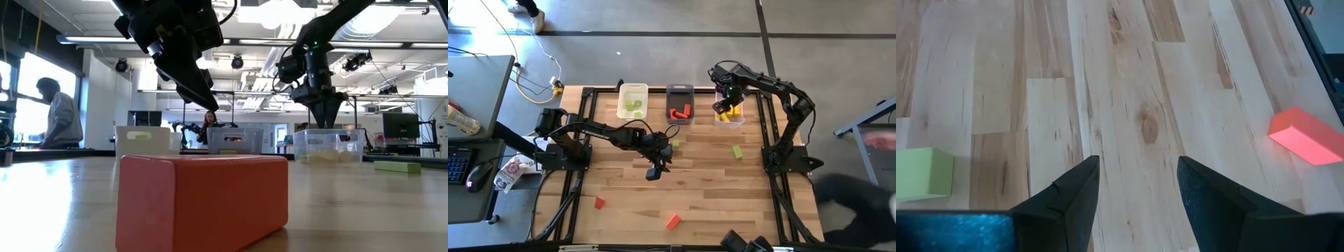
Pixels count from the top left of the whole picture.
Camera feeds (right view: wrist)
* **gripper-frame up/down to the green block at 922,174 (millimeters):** 20 down
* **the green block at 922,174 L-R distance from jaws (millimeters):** 136 to the left
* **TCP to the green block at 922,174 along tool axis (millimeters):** 26
